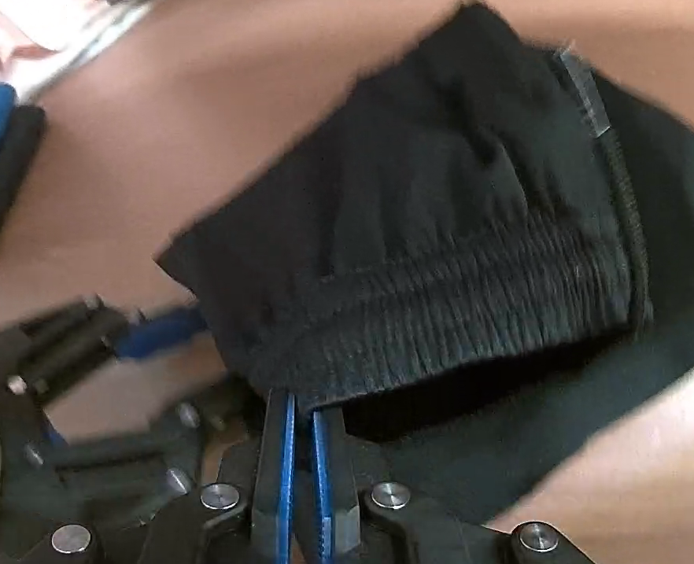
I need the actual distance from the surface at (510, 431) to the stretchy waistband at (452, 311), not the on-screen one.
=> I'd say 4.5 cm.
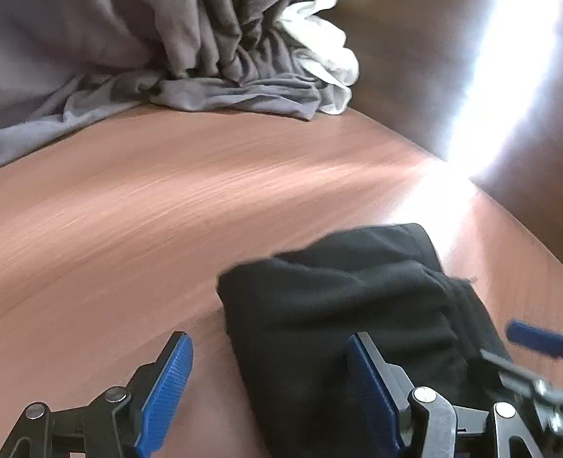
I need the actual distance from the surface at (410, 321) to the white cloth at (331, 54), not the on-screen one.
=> I'd say 40.8 cm.
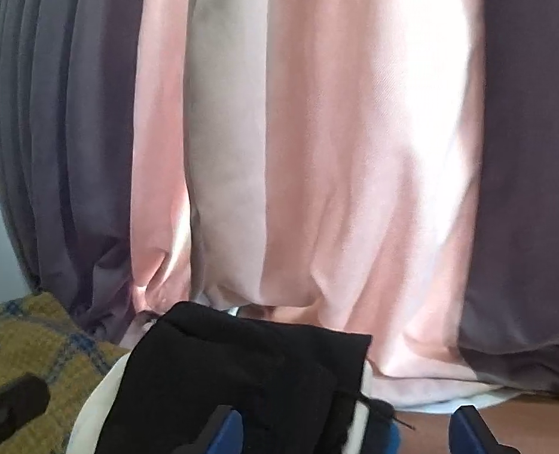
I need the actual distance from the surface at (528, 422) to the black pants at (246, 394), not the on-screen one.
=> I'd say 32.9 cm.
